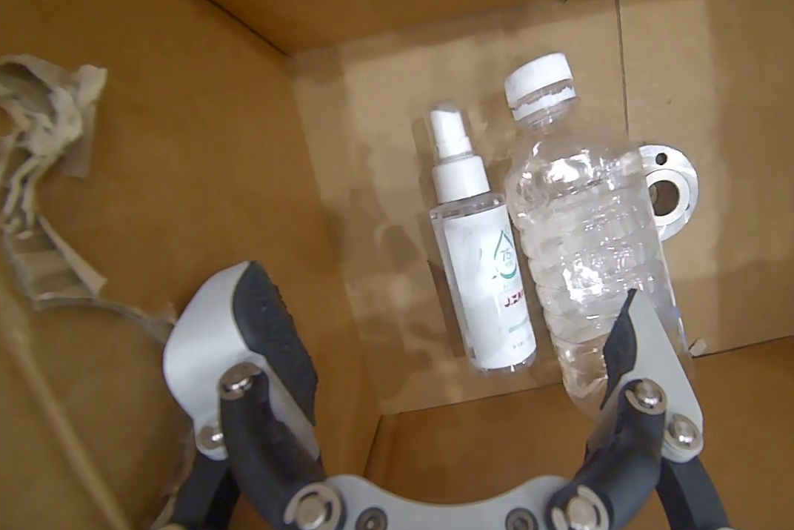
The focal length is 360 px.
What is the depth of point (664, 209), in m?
0.190
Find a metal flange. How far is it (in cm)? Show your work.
Pixel: (674, 188)
Edge pixels: (664, 145), (682, 228)
Apparent size = √((682 − 664)² + (228 − 145)²) = 85 px
Actual size ≈ 4.6 cm
Depth = focal length × actual size / apparent size = 360 × 4.6 / 85 = 19.5 cm
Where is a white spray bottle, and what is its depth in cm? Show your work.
Pixel: (481, 251)
Edge pixels: (440, 107), (510, 371)
Apparent size = √((510 − 440)² + (371 − 107)²) = 273 px
Actual size ≈ 13.5 cm
Depth = focal length × actual size / apparent size = 360 × 13.5 / 273 = 17.8 cm
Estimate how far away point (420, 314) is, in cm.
21.6
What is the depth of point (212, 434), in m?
0.077
